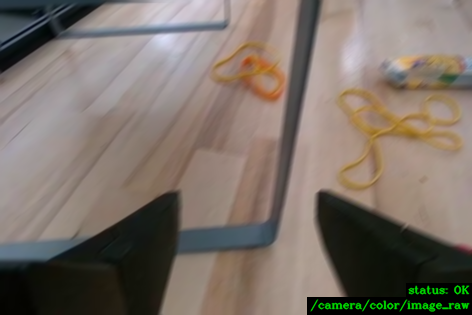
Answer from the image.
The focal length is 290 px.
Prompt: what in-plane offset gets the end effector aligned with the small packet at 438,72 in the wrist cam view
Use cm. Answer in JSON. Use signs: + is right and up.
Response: {"right_cm": 19.3, "up_cm": 3.5}

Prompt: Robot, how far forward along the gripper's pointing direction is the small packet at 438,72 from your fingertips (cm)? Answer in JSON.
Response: {"answer_cm": 18.8}

